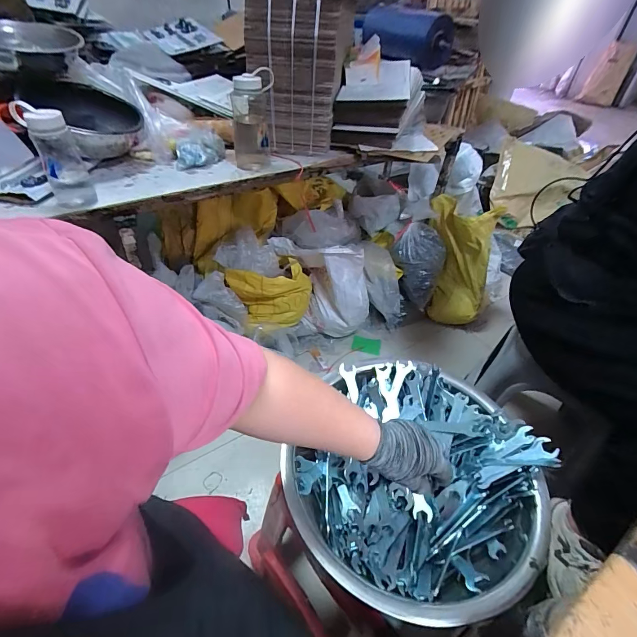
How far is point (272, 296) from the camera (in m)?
1.246
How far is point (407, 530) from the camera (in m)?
0.455
